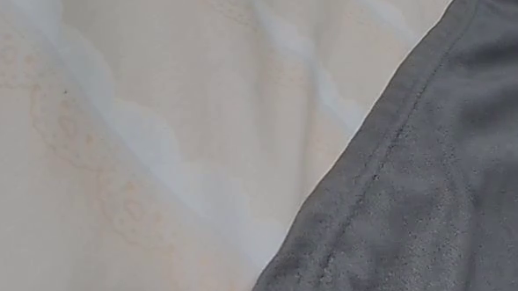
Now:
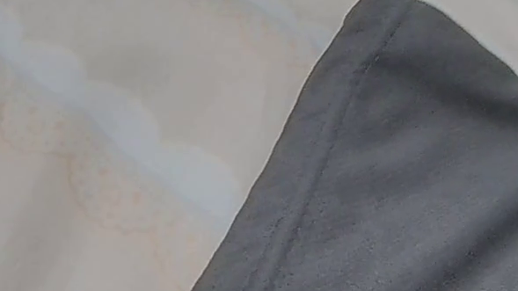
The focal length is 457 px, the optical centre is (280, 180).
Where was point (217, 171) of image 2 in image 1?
[394, 13]
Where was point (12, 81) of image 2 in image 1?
out of view
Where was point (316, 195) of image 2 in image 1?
[439, 37]
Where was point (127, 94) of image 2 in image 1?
out of view
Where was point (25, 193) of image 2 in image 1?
out of view
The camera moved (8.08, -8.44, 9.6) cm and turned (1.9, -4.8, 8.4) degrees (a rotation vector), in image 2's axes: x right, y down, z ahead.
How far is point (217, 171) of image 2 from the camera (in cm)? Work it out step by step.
Match in image 1: (394, 13)
Lens distortion: too large to triangulate
Depth ~ 12.3 cm
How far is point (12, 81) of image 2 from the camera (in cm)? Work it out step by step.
Match in image 1: out of view, so can't triangulate
Depth ~ 11.6 cm
